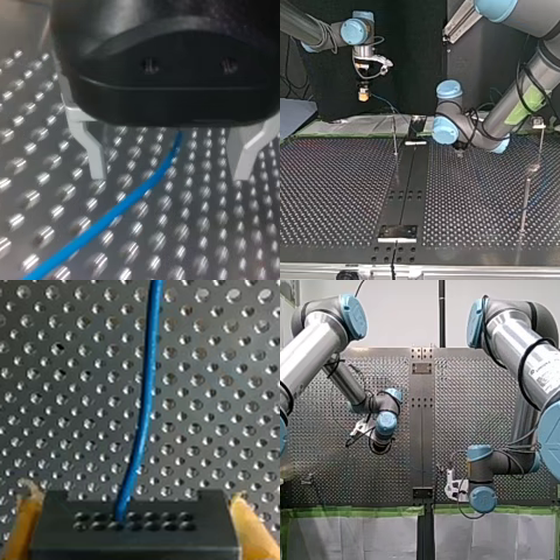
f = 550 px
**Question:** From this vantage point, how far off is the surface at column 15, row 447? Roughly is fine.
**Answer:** 439 mm

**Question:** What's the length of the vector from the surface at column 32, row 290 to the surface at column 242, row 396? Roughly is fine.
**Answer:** 165 mm

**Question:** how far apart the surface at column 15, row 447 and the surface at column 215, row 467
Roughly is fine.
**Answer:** 159 mm

